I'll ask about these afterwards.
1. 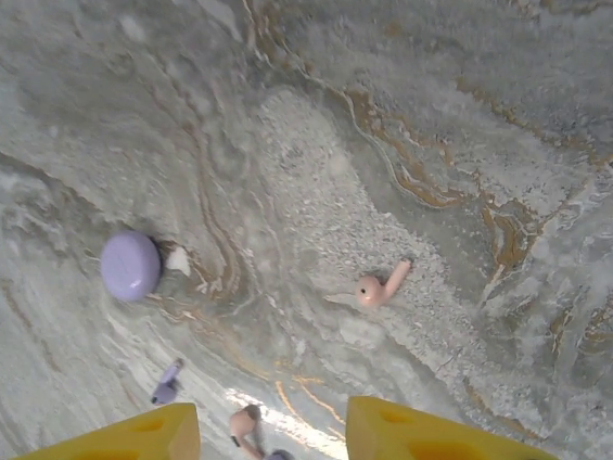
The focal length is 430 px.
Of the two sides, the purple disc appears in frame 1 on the left.
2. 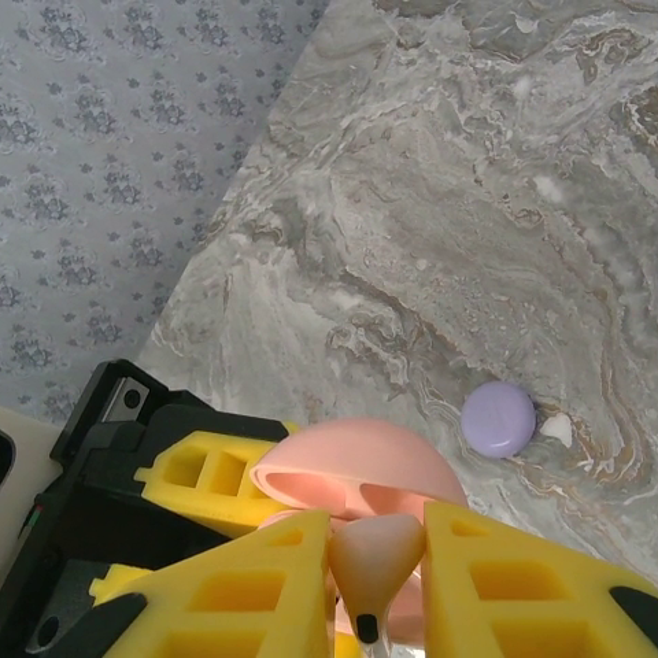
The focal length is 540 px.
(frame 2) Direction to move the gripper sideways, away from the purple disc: left.
